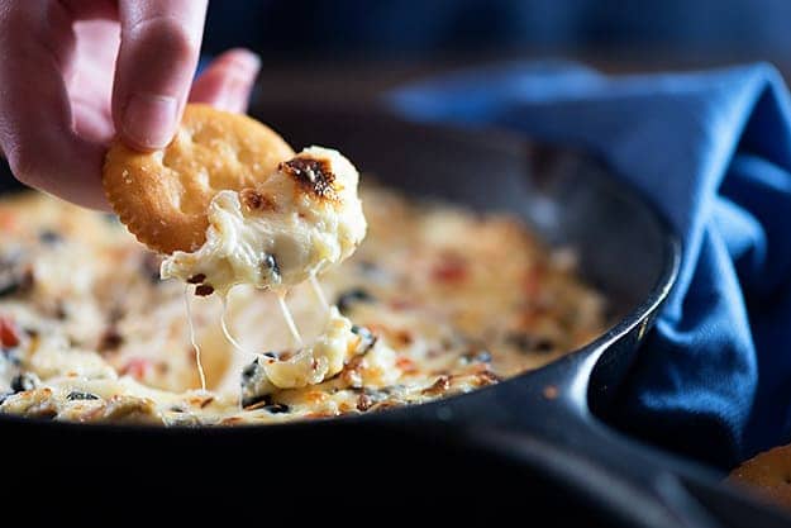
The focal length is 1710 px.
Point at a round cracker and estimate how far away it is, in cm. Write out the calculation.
Pixel: (189, 175)
Edge pixels: (118, 213), (270, 129)
Apparent size = √((270 − 118)² + (213 − 129)²) = 174 px
Real size ≈ 4.3 cm
Depth = focal length × real size / apparent size = 1710 × 4.3 / 174 = 42.3 cm
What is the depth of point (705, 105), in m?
0.560
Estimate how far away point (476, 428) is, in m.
0.353
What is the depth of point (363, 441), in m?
0.352
